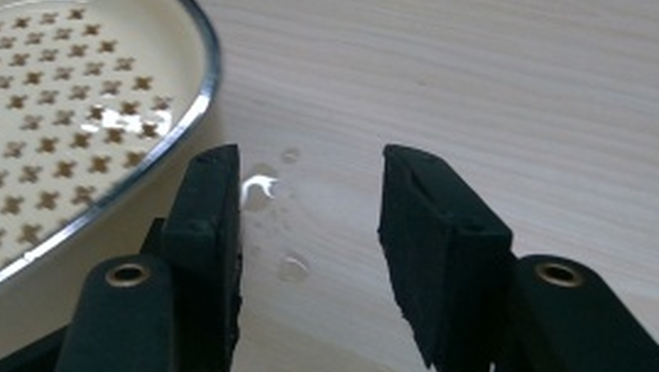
What's the z-distance of the point at column 554, row 126 from the camera? 29.0cm.
What distance separates the point at column 447, row 199 from the camera? 8.4cm.
The point at column 542, row 177 is how far from the camera? 27.4cm.
